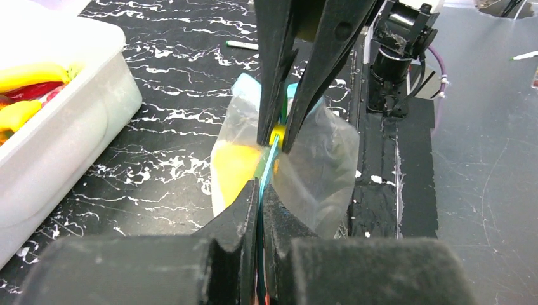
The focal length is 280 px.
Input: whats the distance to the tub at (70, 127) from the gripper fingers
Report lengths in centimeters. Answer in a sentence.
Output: The distance from the fingertips to the tub at (70, 127) is 36.4 centimetres.
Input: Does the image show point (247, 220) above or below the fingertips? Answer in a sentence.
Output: In the image, point (247, 220) is below the fingertips.
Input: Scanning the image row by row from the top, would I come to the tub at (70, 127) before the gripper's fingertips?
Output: Yes.
